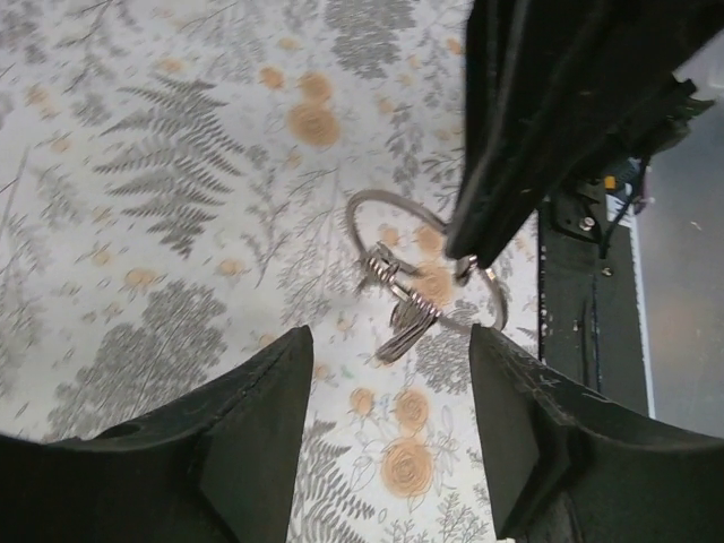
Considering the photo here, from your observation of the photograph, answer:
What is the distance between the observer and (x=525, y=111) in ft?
0.356

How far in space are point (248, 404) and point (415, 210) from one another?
361 millimetres

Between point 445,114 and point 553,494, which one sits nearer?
point 553,494

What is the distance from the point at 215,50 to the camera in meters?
0.423

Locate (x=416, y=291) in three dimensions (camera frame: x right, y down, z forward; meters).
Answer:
(0.046, 0.016, 0.401)

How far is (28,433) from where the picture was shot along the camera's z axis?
0.931ft

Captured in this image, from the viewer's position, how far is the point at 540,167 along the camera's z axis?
0.380 feet

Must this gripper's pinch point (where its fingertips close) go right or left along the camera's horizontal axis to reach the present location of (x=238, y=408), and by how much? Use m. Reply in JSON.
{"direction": "left", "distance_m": 0.030}

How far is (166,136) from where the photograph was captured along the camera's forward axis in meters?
0.379

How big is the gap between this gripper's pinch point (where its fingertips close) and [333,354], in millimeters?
215

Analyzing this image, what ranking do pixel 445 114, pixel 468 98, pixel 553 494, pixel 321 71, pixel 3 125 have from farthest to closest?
pixel 445 114 → pixel 321 71 → pixel 3 125 → pixel 468 98 → pixel 553 494

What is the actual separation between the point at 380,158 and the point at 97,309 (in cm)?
25.3

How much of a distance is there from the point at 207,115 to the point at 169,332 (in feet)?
0.582

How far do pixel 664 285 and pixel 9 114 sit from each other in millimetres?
601

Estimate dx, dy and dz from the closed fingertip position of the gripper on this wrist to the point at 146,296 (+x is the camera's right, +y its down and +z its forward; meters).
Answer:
(-0.151, -0.003, 0.182)

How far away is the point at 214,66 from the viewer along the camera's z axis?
1.366ft

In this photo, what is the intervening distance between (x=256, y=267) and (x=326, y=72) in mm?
208

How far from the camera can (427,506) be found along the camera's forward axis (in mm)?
339

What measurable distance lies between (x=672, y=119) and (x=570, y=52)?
385 millimetres

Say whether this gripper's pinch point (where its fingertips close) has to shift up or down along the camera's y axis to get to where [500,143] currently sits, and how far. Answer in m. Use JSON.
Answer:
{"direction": "up", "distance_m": 0.051}

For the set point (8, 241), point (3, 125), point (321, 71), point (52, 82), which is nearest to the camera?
point (8, 241)

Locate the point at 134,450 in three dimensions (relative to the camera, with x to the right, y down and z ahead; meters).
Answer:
(-0.022, 0.017, 0.048)

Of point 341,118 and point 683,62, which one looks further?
point 341,118

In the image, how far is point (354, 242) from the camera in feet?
1.308

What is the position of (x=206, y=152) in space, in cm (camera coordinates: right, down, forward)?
(-11.9, -9.2, 38.5)

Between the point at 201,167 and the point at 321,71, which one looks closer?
the point at 201,167

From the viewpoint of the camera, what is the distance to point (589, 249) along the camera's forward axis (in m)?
0.483
